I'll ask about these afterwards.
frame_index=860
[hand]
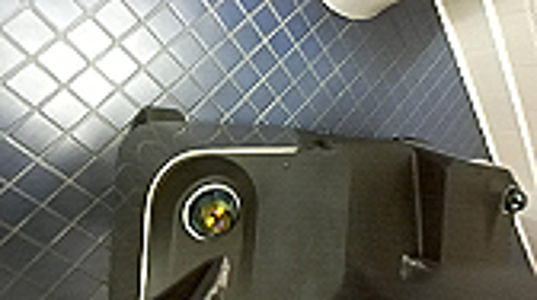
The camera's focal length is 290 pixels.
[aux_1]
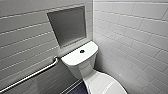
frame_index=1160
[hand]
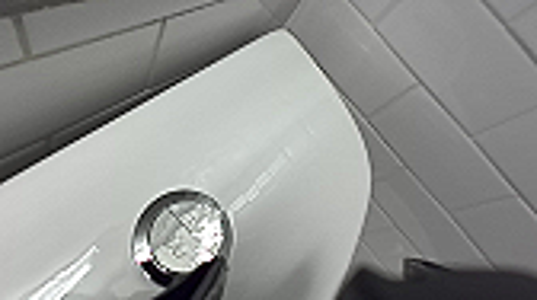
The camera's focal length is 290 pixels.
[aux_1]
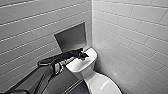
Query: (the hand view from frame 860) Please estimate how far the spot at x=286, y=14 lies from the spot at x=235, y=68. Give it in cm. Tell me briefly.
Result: Around 15.5 centimetres.
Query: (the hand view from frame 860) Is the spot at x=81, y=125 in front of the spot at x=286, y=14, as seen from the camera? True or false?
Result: True
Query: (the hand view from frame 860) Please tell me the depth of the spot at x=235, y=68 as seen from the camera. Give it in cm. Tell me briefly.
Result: 54.4 centimetres from the camera.
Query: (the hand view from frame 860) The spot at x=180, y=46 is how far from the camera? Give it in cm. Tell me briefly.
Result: 49.7 centimetres.
